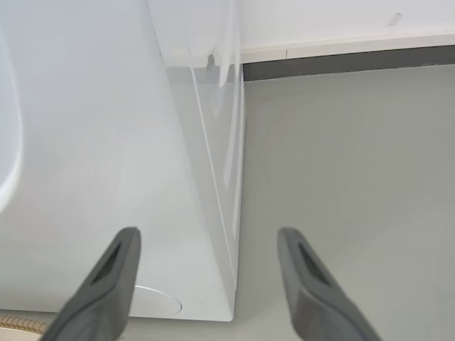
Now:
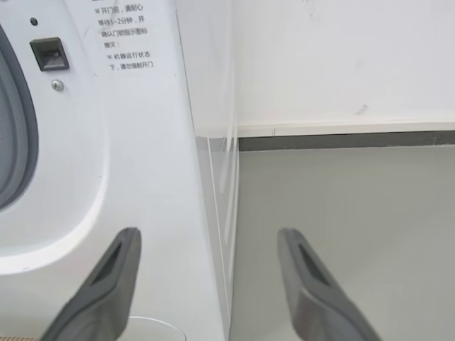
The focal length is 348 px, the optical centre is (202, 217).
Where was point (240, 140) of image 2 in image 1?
[245, 66]
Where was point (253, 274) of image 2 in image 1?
[262, 224]
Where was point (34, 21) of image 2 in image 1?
out of view
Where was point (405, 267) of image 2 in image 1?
[447, 210]
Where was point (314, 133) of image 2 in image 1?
[334, 53]
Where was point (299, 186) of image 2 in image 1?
[316, 118]
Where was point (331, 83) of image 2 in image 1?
out of view
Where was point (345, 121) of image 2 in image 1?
[373, 34]
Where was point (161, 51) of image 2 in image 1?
out of view
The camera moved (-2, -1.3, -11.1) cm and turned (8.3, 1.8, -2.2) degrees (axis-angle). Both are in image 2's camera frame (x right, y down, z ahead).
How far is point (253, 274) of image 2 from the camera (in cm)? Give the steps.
In image 1: (262, 224)
Lens distortion: small
Corrected for the turn = (262, 224) rotated by (-8.3, -1.8, 2.2) degrees = (250, 277)
Parallax in x = 250 - 253 = -3 px, too small to triangulate
Depth ≈ 67.9 cm
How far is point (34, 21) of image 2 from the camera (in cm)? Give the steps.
In image 1: out of view, so can't triangulate
Depth ≈ 23.5 cm
